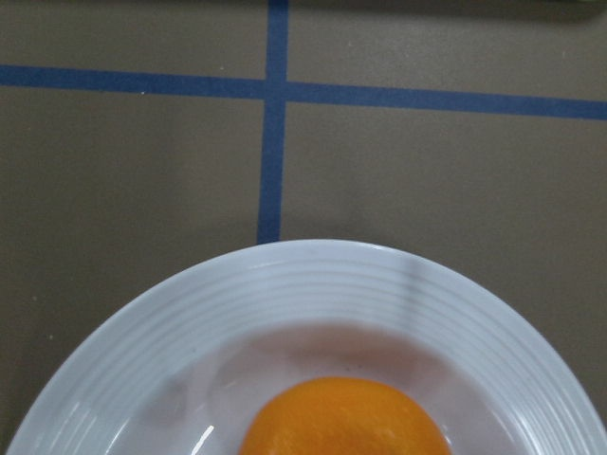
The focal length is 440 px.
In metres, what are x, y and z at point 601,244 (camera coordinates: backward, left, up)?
(-0.210, -0.143, -0.007)

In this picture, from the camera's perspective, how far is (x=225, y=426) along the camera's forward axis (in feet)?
0.559

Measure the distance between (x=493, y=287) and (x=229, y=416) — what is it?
0.423 ft

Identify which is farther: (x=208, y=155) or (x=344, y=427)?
(x=208, y=155)

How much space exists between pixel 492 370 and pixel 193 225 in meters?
0.136

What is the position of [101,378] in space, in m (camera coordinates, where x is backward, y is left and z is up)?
(-0.151, 0.070, -0.051)

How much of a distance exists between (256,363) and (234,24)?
0.520 ft

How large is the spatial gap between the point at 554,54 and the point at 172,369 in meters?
0.233

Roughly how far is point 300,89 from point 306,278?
0.320ft

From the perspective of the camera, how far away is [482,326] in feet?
0.544

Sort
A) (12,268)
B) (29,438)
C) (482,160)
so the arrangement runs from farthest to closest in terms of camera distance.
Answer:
(482,160) → (12,268) → (29,438)

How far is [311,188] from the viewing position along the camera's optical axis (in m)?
0.204

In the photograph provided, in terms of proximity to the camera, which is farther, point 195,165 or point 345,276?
point 195,165

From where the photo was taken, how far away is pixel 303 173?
0.205 metres

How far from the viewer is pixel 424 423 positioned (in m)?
0.164

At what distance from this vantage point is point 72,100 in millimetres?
202

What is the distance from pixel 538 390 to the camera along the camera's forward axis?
0.536ft

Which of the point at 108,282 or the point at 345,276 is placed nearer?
the point at 345,276

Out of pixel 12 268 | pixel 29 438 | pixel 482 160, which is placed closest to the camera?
pixel 29 438

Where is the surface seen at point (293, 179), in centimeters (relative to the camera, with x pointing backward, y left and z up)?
(-20.4, 0.5, 2.3)

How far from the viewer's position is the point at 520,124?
21.6 cm

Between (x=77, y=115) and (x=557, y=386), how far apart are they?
230 millimetres

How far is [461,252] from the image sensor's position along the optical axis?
204 millimetres
